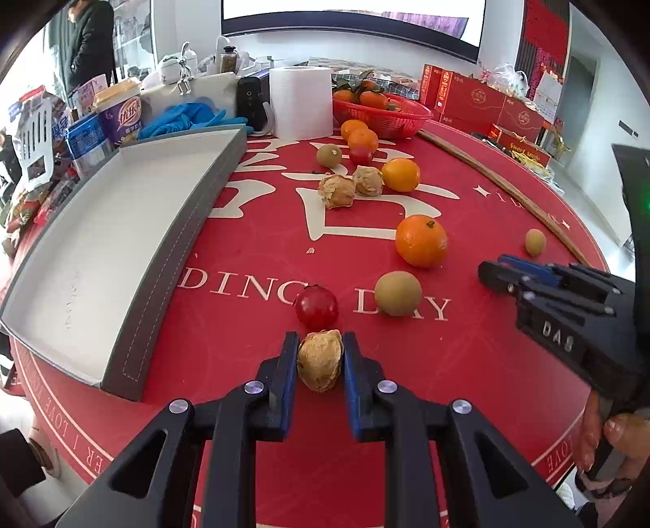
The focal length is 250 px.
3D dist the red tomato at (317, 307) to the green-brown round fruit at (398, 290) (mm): 44
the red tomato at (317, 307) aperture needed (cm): 2.4
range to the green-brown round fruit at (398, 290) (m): 0.128
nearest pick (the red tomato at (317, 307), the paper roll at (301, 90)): red tomato
